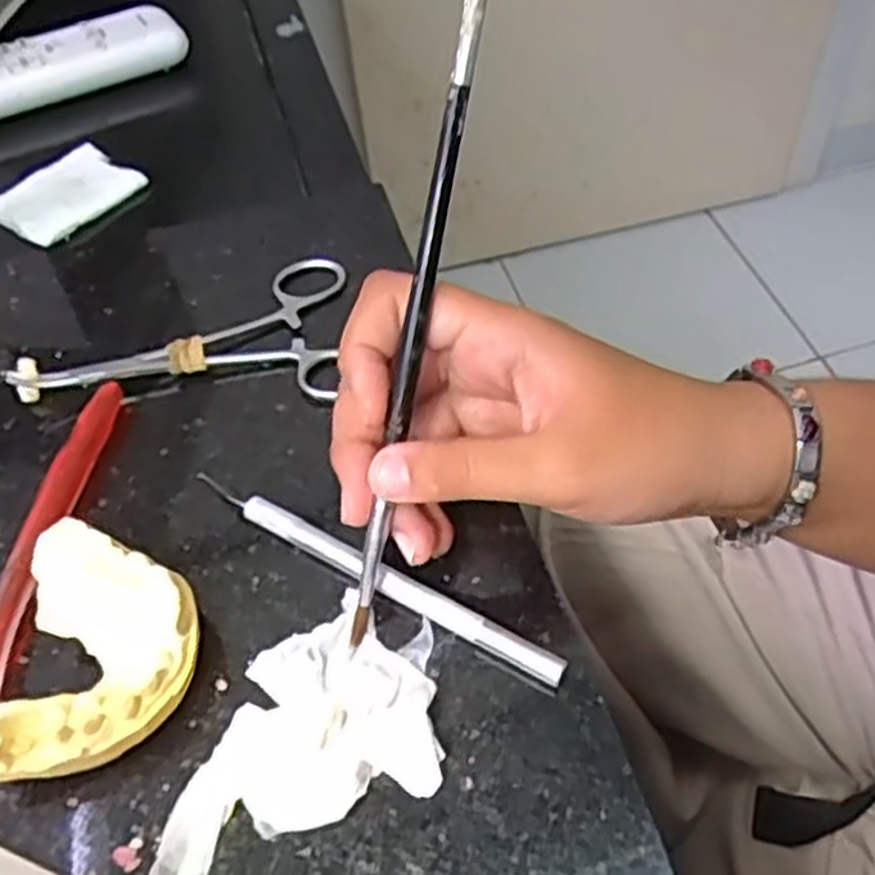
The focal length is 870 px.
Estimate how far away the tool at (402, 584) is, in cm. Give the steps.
Opposite edges: (202, 480), (564, 681)
Physical span parallel to the image plane: about 12.8 cm
Span in the image = sqrt((564 - 202)^2 + (681 - 480)^2) = 414 px
Distance from the camera = focal length * physical span / span in the image = 870 * 12.8 / 414 = 26.9 cm
